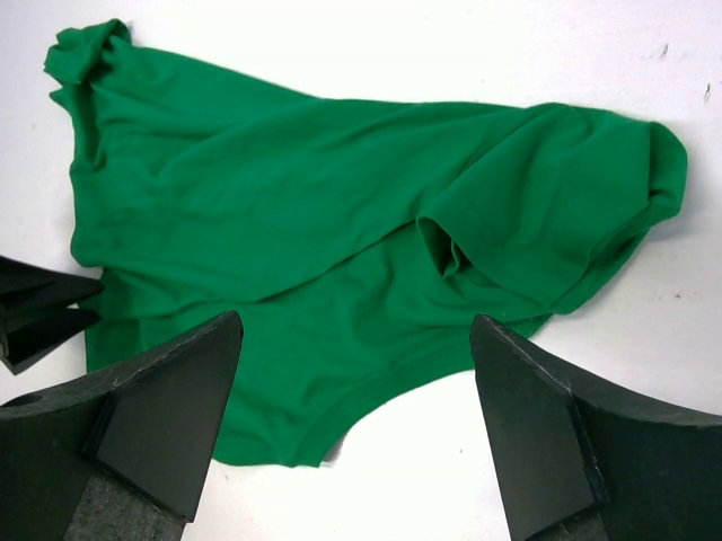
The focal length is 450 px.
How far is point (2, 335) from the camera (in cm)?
33.2
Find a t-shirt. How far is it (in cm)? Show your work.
Pixel: (317, 225)
Edge pixels: (301, 466), (369, 100)
Apparent size = √((369 − 301)² + (466 − 100)²) = 372 px
True size ≈ 27.8 cm
Distance = focal length × true size / apparent size = 450 × 27.8 / 372 = 33.6 cm
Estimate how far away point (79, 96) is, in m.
0.47
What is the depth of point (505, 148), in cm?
26.5
